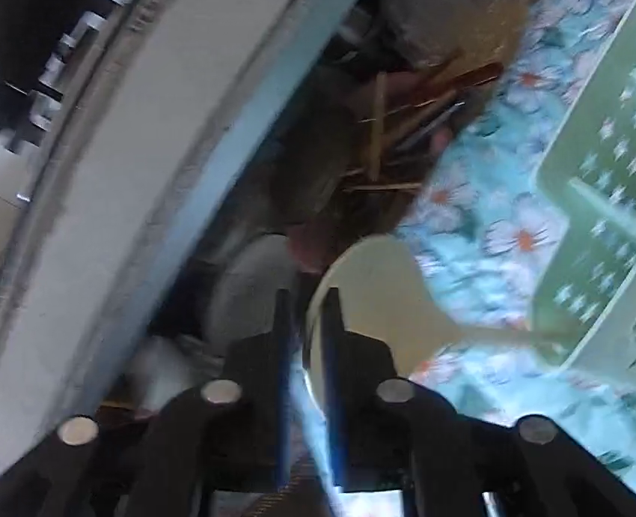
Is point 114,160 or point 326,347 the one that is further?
point 114,160

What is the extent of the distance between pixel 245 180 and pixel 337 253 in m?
0.252

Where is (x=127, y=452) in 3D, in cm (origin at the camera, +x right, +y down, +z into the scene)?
(-3.3, 3.6, 7.3)

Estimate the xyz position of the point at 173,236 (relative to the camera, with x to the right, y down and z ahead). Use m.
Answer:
(-0.102, -0.014, 0.315)

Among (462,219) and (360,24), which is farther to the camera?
(360,24)

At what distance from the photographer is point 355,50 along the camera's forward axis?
68.8 cm

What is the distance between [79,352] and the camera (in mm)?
287

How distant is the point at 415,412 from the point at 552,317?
148mm

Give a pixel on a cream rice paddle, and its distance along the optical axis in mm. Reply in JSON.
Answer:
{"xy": [378, 305], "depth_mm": 139}

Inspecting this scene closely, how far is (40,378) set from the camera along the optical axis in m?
0.289

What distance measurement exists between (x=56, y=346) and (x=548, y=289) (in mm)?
302

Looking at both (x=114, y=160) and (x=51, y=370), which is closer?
(x=114, y=160)

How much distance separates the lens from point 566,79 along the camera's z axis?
307 mm

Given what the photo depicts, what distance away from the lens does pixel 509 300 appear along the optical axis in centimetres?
29.8

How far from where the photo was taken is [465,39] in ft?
1.498

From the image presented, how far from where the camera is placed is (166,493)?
5.7cm

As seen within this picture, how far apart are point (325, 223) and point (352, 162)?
3.18 inches

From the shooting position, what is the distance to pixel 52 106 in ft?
1.409
